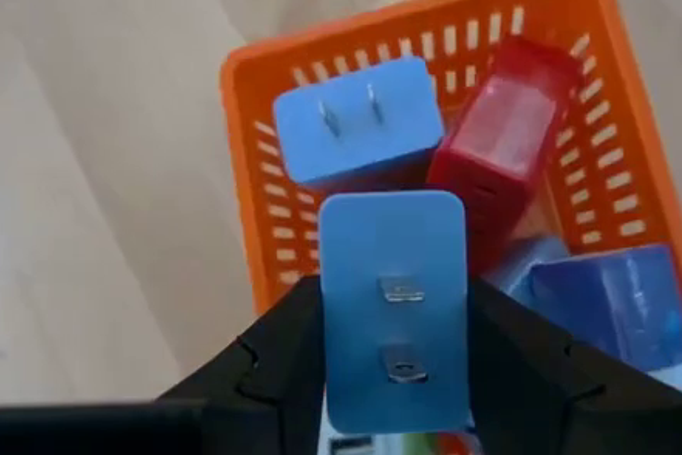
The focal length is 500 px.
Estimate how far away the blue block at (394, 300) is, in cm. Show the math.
Actual span ~ 4.5 cm
Edge pixels: (389, 192), (400, 431)
Span in pixels = sqrt((400 - 389)**2 + (431 - 192)**2) = 239 px
Depth = focal length * actual span / span in pixels = 500 * 4.5 / 239 = 9.4 cm
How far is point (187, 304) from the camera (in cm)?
20.4
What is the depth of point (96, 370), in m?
0.207
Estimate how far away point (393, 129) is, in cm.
13.9
